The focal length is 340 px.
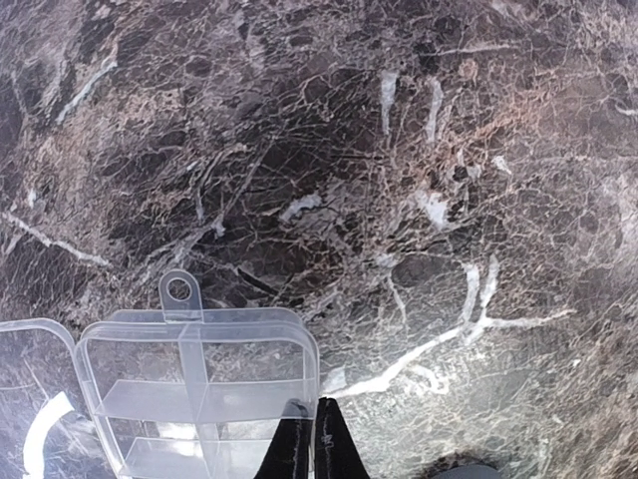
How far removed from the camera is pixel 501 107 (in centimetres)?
10.5

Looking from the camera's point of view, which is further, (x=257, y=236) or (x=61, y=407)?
(x=61, y=407)

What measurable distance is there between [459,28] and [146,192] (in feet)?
0.446

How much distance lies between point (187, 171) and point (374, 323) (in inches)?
3.50

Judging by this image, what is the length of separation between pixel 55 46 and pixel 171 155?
0.099m

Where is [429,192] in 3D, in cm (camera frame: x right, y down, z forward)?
(4.1, -1.7, 11.2)

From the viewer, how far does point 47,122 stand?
125 millimetres

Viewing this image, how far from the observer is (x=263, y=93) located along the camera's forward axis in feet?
0.372

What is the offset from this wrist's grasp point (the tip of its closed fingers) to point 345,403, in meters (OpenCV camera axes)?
(0.014, 0.014, 0.033)

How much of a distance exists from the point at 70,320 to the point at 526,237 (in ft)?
0.674

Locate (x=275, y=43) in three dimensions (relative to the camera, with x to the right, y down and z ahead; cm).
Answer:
(-1.2, -7.2, 11.0)

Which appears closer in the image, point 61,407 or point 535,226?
point 535,226

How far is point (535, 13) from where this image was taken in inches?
3.79

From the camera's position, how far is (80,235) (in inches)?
5.11

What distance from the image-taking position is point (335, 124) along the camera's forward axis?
113 mm

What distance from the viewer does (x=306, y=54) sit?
11.0cm

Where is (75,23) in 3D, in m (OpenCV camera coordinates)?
(-0.115, -0.106, 0.116)

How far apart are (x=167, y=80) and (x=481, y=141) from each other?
0.395 feet

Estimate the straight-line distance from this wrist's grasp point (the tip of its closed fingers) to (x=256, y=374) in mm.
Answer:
42

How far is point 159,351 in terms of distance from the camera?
133 mm

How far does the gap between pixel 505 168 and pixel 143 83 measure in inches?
5.66

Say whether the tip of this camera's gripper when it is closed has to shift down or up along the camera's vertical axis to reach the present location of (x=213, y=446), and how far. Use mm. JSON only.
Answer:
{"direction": "down", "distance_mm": 42}

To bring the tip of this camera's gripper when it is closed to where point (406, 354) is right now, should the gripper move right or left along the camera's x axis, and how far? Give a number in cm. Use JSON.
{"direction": "right", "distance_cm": 3.6}

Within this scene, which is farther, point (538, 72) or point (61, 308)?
point (61, 308)

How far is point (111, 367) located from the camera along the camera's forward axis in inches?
5.38
